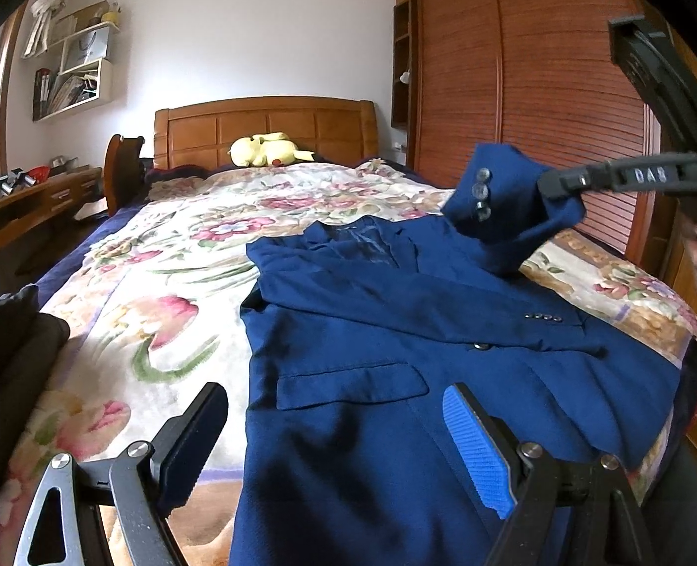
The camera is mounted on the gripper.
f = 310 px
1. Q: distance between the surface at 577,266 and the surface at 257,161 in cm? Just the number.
151.2
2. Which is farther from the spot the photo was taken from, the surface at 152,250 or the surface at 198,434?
surface at 152,250
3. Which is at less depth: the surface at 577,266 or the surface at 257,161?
surface at 577,266
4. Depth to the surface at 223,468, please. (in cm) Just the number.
16.2
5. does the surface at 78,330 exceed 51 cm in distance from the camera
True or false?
False.
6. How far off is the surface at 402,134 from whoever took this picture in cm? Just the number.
200.4
